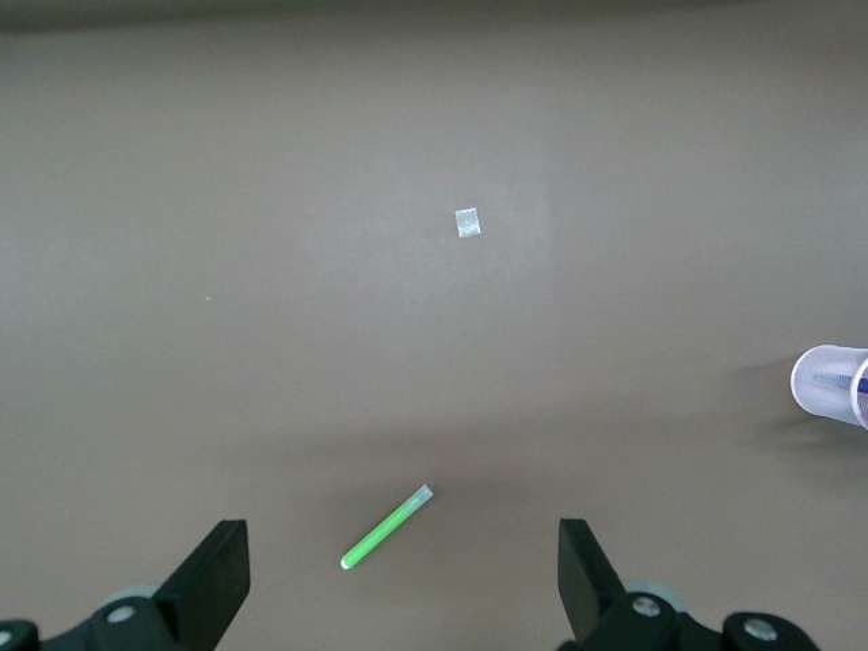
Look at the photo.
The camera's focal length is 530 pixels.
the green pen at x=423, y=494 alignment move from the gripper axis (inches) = 0.3 to the left and 6.3 down
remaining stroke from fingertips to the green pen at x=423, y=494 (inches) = 16.4
